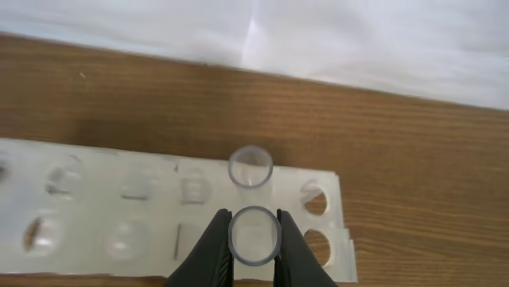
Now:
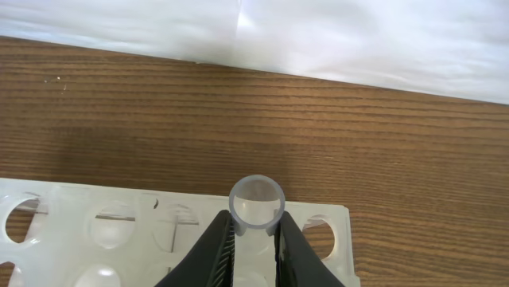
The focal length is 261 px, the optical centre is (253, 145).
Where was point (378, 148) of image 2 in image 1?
[372, 143]
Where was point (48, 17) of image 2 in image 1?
[76, 21]
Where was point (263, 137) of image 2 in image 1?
[269, 132]
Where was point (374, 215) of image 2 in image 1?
[370, 202]
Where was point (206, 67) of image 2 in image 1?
[216, 69]
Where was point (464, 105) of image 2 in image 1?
[447, 107]
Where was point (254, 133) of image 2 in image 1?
[261, 128]
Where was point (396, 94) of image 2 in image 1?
[387, 96]
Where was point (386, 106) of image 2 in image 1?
[378, 107]
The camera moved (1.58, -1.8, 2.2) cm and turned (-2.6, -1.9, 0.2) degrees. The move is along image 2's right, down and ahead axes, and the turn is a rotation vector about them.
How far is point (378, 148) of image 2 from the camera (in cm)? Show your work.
In image 1: (372, 143)
Lens distortion: small
Without the rotation = (372, 143) rotated by (2.6, 1.9, -0.2) degrees = (383, 131)
Parallax in y = 131 - 148 = -17 px
Pixels from centre = 131 - 145 = -14 px
Depth = (focal length * move down - pixels from centre * move ahead) / parallax = (261 * (-1.8) - (-14) * 2.2) / (-17) = (-469.8 - (-30.8)) / (-17) = -439 / (-17) = 25.8 cm
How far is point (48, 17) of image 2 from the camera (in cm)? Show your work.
In image 1: (76, 21)
Lens distortion: small
Without the rotation = (76, 21) rotated by (2.6, 1.9, -0.2) degrees = (84, 10)
Parallax in x = 84 - 48 = 36 px
Pixels from centre = 84 - 253 = -169 px
Depth = (focal length * move right - pixels from centre * move ahead) / parallax = (261 * 1.58 - (-169) * 2.2) / 36 = (412.38 - (-371.8)) / 36 = 784.18 / 36 = 21.8 cm
